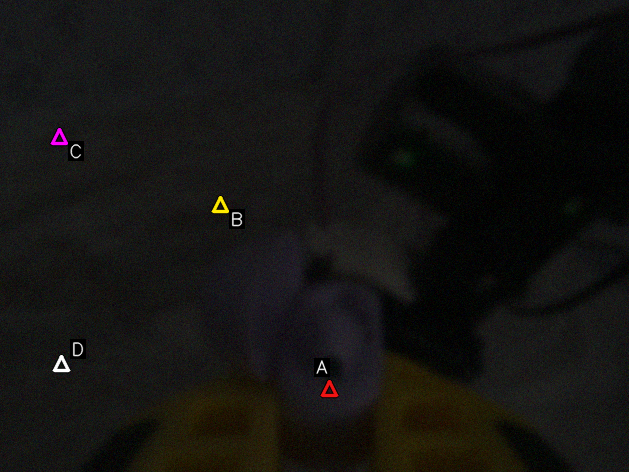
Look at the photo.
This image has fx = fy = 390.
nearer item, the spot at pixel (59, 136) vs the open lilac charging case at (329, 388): The open lilac charging case at (329, 388).
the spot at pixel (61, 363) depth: 11 inches.
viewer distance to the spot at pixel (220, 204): 18 inches.
